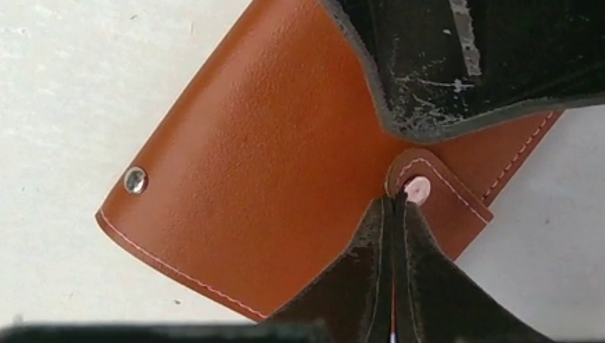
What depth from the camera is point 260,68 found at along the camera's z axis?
139 mm

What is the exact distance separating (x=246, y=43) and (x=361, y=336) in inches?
3.39

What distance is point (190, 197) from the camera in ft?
0.482

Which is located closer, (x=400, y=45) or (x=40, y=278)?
(x=400, y=45)

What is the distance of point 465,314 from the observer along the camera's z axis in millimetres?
77

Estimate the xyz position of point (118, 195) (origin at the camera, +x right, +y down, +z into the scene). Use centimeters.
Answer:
(-4.2, 0.5, 14.9)

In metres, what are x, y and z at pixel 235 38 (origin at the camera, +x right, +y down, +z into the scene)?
(-0.015, -0.031, 0.140)

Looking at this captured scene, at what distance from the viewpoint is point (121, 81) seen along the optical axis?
155mm

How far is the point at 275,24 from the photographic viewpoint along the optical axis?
136 millimetres

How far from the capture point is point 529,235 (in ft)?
0.587

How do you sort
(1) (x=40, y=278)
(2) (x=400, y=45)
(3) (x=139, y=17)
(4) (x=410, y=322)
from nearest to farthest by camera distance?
(4) (x=410, y=322) → (2) (x=400, y=45) → (3) (x=139, y=17) → (1) (x=40, y=278)

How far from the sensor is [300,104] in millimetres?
141

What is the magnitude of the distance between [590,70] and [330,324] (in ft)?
0.178

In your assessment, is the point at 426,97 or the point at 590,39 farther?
the point at 426,97

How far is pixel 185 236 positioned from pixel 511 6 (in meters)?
0.095

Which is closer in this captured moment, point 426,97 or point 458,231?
point 426,97

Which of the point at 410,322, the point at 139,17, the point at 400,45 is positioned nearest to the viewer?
the point at 410,322

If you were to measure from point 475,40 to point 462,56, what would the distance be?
0.040ft

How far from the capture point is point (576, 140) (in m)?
0.167

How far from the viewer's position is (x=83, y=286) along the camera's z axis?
17.8cm

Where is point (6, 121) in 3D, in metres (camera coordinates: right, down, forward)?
(-0.071, -0.012, 0.158)

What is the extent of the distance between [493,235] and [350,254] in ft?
0.295

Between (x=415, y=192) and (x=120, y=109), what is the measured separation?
76 mm
